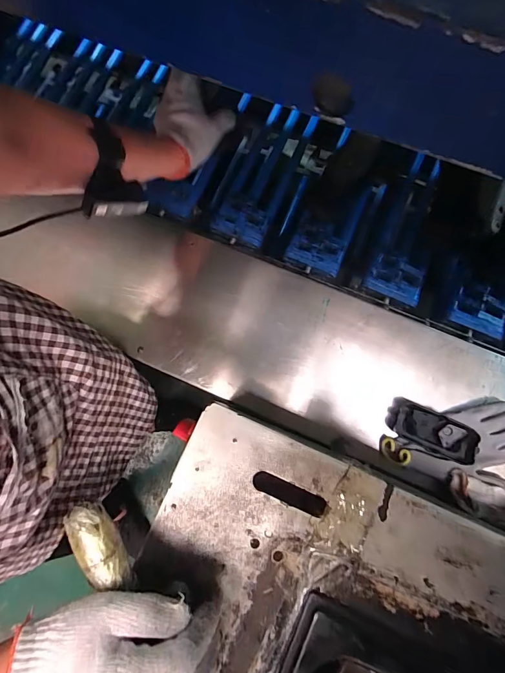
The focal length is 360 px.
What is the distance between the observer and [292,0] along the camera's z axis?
0.190 meters

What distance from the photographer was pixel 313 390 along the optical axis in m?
0.543

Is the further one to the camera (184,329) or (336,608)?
(184,329)

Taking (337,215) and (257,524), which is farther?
(337,215)

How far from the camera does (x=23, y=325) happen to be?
0.365 m

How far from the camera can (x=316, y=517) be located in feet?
1.202

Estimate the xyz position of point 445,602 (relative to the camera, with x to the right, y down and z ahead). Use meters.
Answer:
(0.186, 0.258, 0.351)

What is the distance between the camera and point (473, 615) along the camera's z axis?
13.68 inches

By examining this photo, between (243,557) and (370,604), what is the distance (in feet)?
0.424

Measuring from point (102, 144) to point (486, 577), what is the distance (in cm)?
58.7

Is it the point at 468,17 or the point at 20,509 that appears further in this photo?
the point at 20,509

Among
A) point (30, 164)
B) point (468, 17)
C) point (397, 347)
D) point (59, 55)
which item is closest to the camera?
point (468, 17)

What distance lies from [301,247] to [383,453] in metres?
0.351

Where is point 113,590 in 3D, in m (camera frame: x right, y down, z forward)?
(-0.111, 0.203, 0.289)

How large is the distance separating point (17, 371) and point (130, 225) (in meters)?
0.334

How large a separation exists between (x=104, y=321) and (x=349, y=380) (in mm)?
396

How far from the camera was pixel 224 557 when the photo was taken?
361mm

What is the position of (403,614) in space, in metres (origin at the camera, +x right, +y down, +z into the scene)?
(0.145, 0.268, 0.350)

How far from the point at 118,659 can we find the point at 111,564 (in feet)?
0.207

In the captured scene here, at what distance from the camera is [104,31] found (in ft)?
0.849

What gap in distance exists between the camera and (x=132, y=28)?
0.249m

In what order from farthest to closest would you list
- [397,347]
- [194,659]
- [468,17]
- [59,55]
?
1. [59,55]
2. [397,347]
3. [194,659]
4. [468,17]

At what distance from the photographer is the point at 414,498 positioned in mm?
371
